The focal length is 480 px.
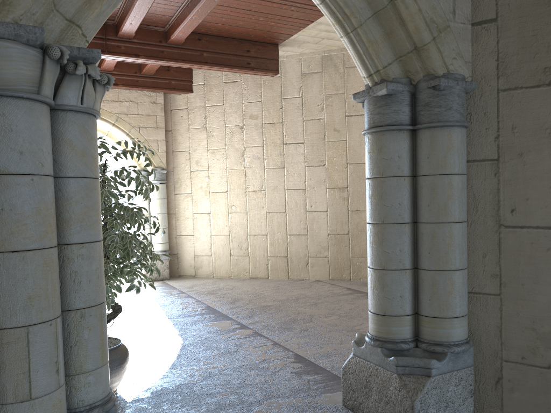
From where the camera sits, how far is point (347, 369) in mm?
2669

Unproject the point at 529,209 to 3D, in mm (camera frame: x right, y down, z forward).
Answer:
(1229, -93, 2309)

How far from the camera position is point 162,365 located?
3522mm

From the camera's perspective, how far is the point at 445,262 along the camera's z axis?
2.30 metres

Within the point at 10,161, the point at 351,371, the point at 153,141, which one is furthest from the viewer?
the point at 153,141

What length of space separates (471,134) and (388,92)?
1.66 feet

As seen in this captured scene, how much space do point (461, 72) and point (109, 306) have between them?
2326 mm

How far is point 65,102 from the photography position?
5.32ft

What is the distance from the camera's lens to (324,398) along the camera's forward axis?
9.33 feet

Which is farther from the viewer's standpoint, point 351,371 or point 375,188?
point 351,371

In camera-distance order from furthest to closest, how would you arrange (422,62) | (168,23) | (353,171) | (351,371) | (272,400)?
(353,171) → (168,23) → (272,400) → (351,371) → (422,62)

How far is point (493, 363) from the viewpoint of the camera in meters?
2.44

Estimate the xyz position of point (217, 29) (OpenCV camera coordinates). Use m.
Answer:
(-0.72, -2.46, 5.90)

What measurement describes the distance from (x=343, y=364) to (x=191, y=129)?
519cm

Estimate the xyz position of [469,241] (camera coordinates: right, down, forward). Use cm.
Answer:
(101, 6, 247)

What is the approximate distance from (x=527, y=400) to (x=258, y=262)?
5.24 metres

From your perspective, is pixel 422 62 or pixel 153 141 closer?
pixel 422 62

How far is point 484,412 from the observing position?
2.49m

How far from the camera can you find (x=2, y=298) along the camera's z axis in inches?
56.3

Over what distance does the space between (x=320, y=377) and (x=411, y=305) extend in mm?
1062

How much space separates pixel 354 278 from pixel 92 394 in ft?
18.2

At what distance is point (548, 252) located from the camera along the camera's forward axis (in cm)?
227

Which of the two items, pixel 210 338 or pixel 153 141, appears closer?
pixel 210 338
